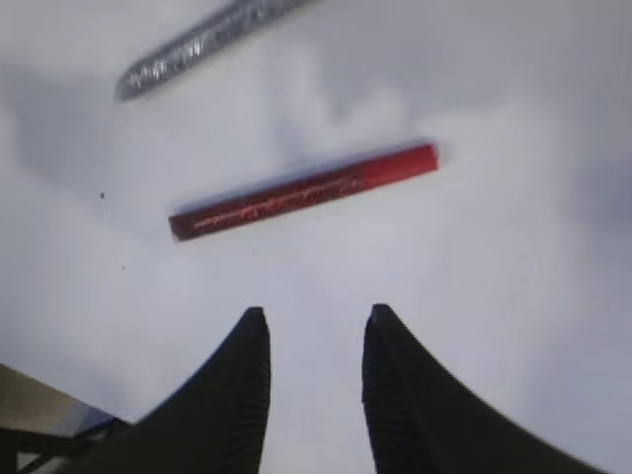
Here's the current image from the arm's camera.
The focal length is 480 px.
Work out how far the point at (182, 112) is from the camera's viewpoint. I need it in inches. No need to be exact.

About 9 in from the camera.

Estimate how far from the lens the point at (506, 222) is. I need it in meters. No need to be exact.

Somewhere near 0.22 m.

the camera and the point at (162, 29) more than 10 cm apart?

Yes.

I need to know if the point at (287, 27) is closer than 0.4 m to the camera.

Yes.

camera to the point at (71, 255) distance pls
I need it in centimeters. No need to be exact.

Approximately 26 cm.

